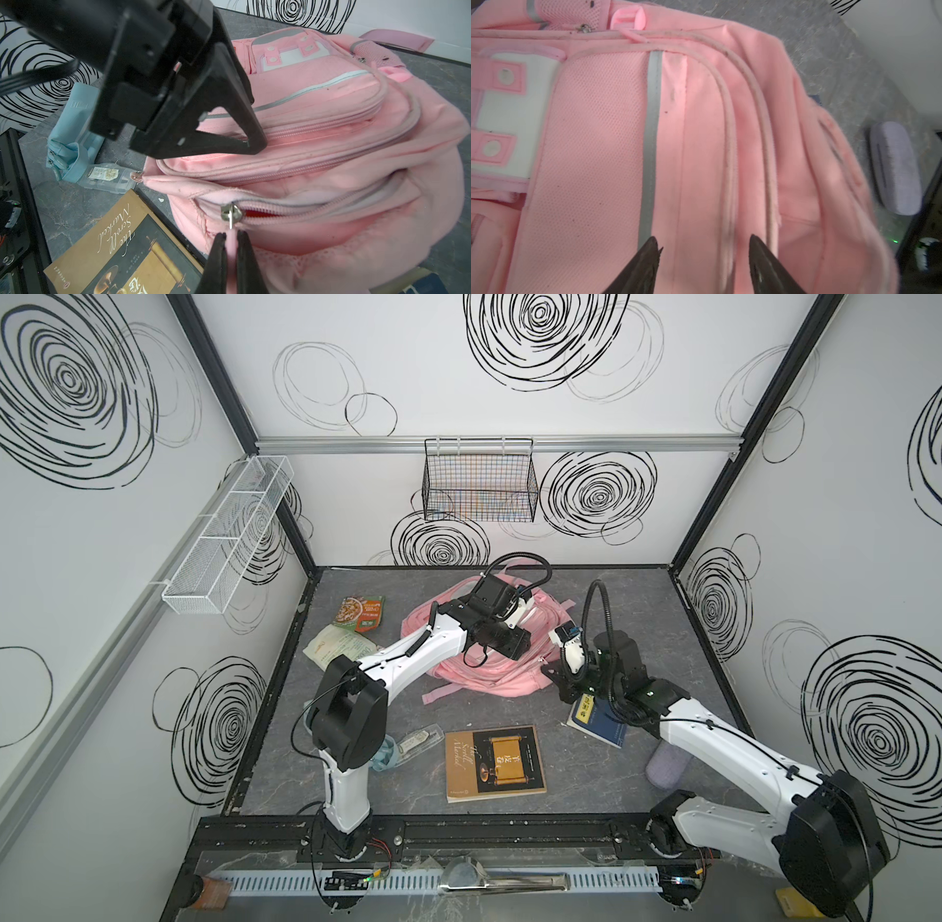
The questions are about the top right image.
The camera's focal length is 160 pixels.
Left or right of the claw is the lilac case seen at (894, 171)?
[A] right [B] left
A
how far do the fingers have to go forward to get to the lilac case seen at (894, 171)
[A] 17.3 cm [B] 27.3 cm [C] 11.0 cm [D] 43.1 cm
A
